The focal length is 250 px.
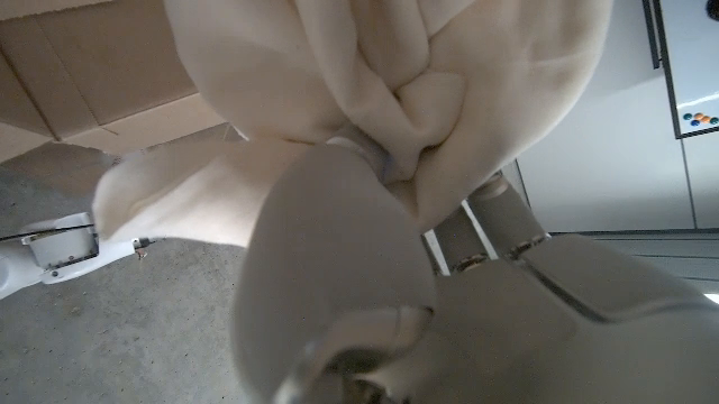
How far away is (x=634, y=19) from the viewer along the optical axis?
1348 millimetres

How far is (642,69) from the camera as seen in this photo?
140.1cm

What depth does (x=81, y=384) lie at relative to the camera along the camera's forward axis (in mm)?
642

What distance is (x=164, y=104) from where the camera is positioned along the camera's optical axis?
0.247m

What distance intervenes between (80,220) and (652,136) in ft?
8.135

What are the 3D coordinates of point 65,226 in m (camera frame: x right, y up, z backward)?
(-0.444, -0.016, -0.375)

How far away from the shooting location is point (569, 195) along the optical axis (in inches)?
76.20

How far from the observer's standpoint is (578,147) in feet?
5.785

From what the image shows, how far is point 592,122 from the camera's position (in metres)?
1.653

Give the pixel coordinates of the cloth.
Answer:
(371,102)

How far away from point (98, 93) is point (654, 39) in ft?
6.760

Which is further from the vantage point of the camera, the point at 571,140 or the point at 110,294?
the point at 571,140

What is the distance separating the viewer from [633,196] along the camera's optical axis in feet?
5.472

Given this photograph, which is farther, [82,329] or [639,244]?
[639,244]

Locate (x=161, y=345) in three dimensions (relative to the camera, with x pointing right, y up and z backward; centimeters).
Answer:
(-59.4, -35.7, -74.1)

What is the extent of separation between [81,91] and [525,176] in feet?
8.258

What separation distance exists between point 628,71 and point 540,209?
0.998m

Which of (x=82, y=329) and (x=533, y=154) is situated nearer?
(x=82, y=329)
